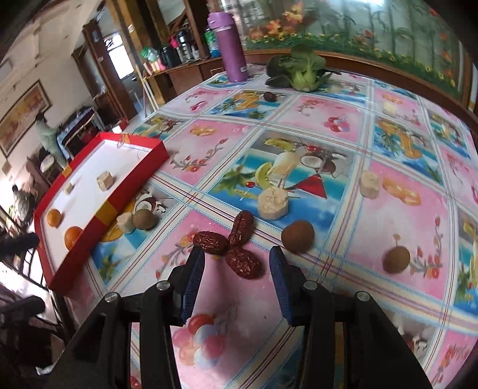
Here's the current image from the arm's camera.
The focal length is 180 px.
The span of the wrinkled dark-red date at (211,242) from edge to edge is 1.7 cm.
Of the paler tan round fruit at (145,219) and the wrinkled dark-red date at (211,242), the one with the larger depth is the paler tan round fruit.
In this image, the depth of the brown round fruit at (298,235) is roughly 12.2 cm.
